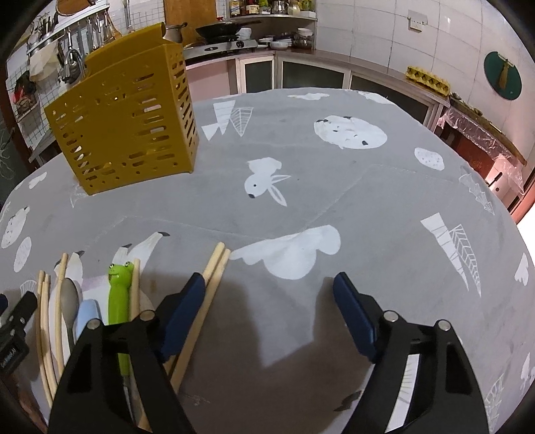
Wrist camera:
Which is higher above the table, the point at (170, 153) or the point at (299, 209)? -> the point at (170, 153)
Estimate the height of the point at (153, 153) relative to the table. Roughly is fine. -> 28 millimetres
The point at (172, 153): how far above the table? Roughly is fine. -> 23 millimetres
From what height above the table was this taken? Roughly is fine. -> 123 millimetres
